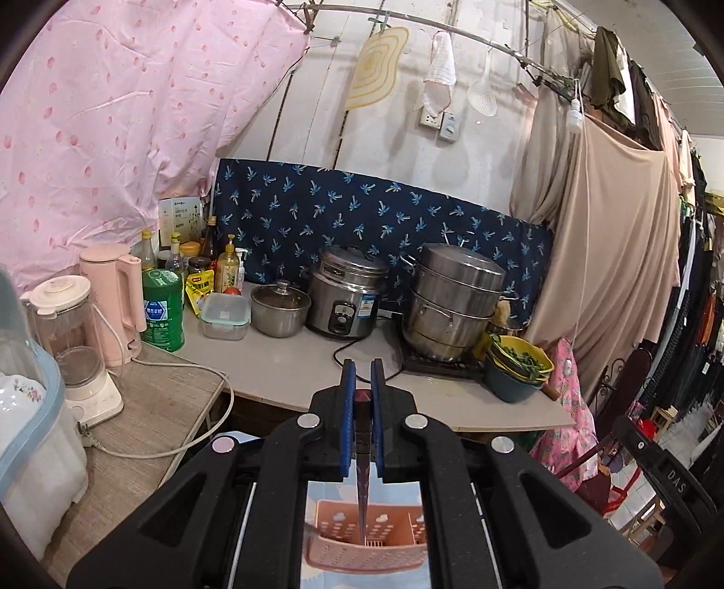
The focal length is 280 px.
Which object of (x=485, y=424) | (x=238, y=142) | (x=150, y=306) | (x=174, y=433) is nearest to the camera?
(x=174, y=433)

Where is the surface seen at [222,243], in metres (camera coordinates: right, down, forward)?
(-0.576, -0.207, 1.025)

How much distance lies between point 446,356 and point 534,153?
3.202 ft

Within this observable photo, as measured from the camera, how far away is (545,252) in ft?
3.36

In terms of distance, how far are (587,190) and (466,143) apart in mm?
562

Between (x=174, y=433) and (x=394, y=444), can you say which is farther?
(x=174, y=433)

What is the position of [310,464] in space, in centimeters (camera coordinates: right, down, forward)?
(-1.4, 4.5, 6.3)

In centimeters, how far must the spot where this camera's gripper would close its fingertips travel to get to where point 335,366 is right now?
63.8

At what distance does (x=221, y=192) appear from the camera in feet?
3.19

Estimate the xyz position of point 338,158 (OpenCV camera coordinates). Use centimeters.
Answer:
(-9.9, -55.1, 103.9)

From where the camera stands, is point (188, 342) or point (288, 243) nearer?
point (188, 342)

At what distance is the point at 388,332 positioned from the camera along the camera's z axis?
1030mm

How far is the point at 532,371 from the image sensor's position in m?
0.66

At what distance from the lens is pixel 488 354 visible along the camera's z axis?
31.71 inches

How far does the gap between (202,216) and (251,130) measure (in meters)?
0.42

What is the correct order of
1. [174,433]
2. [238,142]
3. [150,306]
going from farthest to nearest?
1. [238,142]
2. [150,306]
3. [174,433]

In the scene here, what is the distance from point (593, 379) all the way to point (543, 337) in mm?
421

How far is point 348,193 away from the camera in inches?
38.69

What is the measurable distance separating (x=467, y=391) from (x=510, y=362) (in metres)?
0.16

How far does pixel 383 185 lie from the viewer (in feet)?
3.20

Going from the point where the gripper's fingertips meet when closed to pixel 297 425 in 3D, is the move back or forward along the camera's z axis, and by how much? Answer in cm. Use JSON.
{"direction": "back", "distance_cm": 5.8}

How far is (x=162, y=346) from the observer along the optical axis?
54.9cm

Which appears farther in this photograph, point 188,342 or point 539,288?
point 539,288

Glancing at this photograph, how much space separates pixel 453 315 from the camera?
0.74 metres

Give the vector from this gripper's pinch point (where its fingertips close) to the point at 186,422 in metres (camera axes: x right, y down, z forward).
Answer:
(-0.317, 0.196, 0.256)

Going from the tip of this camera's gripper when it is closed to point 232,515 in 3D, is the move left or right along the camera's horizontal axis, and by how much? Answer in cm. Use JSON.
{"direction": "left", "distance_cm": 3.1}

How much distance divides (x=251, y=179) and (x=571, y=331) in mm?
1524
